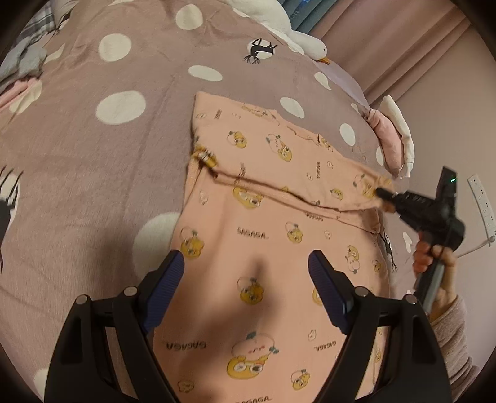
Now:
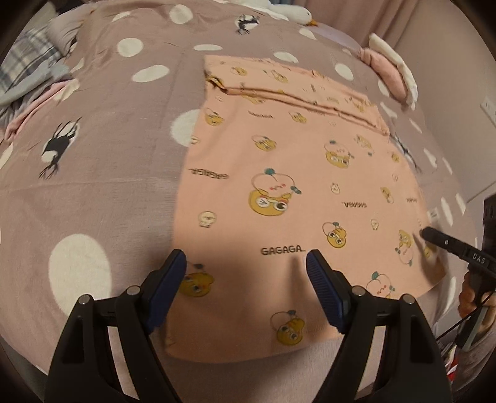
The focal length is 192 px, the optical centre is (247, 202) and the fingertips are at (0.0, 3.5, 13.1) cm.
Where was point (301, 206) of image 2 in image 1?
[275, 363]
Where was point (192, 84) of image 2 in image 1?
[170, 149]
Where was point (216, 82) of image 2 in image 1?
[206, 160]
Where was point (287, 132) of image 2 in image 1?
[279, 264]
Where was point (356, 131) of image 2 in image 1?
[349, 241]
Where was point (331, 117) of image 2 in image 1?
[329, 222]
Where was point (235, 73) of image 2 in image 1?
[232, 142]
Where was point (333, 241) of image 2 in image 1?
[297, 385]
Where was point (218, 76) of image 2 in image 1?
[210, 149]
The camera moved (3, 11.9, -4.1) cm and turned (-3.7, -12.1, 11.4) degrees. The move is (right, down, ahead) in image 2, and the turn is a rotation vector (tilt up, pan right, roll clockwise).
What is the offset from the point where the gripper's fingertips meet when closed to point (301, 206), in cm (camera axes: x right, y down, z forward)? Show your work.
Match in image 1: (275, 363)
Lens distortion: too large to triangulate
Estimated depth ≈ 15.8 cm
Right of the camera = (x − centre x) × depth / focal length = (301 − 247) × 15.8 / 192 = 4.4 cm
Down from the camera = (y − centre y) × depth / focal length = (206 − 202) × 15.8 / 192 = 0.3 cm
Offset = (right, down, depth) − fingertips = (4.4, 0.3, 15.8) − (0.0, 3.5, 13.1) = (4.4, -3.2, 2.7) cm
Between the fingers? no
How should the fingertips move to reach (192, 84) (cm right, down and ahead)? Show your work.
Match in image 1: (170, 149)
Lens distortion: too large to triangulate
Estimated depth ≈ 23.1 cm
Right of the camera ≈ -8.1 cm
Down from the camera ≈ -17.3 cm
Offset = (right, down, depth) − fingertips = (-8.1, -17.3, 23.1) − (0.0, 3.5, 13.1) = (-8.1, -20.8, 10.0) cm
Between the fingers? no
